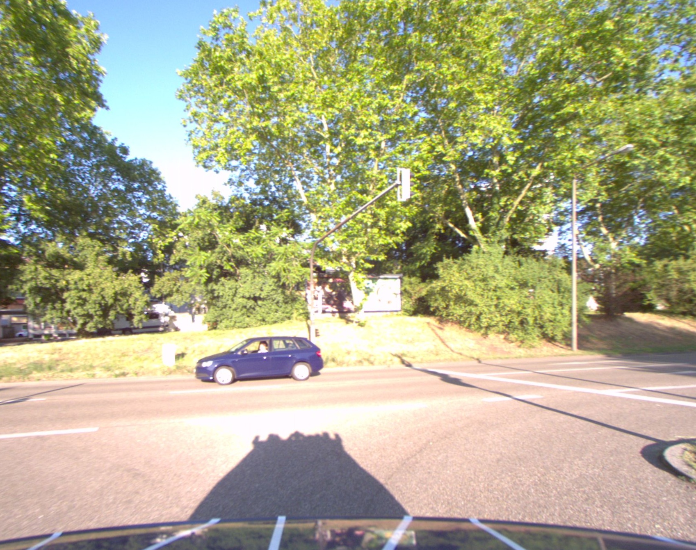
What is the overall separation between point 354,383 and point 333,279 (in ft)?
54.6

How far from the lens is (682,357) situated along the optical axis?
2095 cm

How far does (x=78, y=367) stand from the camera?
1283cm

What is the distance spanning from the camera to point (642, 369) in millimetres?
15522

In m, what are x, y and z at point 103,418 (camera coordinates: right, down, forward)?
(-4.91, 2.83, 6.46)

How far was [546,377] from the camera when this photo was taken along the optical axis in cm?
1332

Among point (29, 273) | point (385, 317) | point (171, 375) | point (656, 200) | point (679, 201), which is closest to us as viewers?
point (171, 375)

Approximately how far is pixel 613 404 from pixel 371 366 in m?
8.45

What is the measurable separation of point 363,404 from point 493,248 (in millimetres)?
20286

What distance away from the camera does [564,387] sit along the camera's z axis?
11.1 metres

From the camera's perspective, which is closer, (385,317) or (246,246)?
(246,246)

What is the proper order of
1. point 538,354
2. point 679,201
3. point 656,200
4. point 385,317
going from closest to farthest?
point 538,354, point 385,317, point 656,200, point 679,201

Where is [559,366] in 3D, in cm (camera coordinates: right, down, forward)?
(846, 387, 1679)

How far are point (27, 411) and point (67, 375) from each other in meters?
5.23

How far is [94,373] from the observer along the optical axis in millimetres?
12002

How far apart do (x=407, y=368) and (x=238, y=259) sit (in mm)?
15481

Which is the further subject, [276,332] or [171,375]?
[276,332]

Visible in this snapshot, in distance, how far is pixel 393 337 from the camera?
21525 mm

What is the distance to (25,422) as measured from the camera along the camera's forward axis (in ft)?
19.6

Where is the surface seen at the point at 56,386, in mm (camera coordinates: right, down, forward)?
(-9756, 3643, 10630)

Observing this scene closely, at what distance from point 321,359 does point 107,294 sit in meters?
14.6

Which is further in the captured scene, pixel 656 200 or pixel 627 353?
pixel 656 200

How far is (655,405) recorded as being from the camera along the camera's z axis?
28.7 feet
